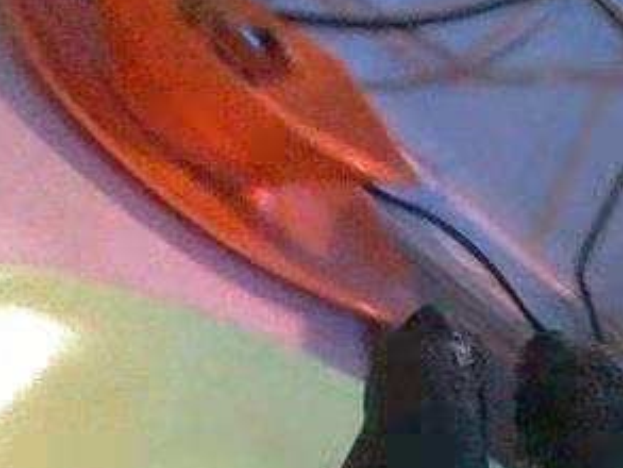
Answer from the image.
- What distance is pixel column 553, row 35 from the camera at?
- Looks like 56.2 cm.
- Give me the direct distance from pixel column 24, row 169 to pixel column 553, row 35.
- 38.0 cm or so.
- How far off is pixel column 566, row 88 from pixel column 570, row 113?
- Roughly 1.8 cm in a straight line.
